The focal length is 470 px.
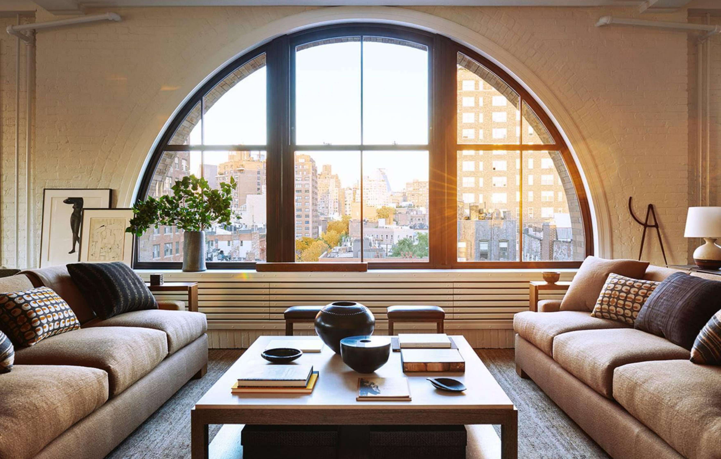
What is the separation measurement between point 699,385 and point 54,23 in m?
5.71

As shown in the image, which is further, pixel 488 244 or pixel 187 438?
pixel 488 244

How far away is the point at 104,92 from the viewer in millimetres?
4676

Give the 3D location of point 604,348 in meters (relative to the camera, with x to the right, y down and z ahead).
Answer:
(1.31, 0.64, 2.52)

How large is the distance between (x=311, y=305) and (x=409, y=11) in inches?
120

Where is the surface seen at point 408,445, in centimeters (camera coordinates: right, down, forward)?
(20, 93, 200)

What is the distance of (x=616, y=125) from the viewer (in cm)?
464

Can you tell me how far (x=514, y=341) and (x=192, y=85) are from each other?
404cm

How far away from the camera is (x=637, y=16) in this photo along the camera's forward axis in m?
4.63

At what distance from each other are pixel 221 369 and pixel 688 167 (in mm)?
4870

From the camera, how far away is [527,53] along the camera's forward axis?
468cm

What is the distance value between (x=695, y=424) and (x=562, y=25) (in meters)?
4.11

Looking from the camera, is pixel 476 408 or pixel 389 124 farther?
pixel 389 124

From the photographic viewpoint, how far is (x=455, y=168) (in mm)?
4820

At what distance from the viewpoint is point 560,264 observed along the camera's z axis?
4828mm

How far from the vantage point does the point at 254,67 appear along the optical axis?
489cm

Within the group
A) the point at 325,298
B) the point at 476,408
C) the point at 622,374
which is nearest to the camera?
the point at 476,408

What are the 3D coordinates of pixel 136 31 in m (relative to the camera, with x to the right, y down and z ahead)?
(-2.24, -1.98, 4.68)

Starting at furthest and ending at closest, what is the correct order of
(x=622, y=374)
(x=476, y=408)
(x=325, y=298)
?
(x=325, y=298) → (x=622, y=374) → (x=476, y=408)

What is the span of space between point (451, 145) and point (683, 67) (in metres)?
2.38

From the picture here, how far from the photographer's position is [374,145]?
4.84m

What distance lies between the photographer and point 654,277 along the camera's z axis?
3367 mm

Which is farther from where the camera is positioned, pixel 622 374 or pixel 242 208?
pixel 242 208
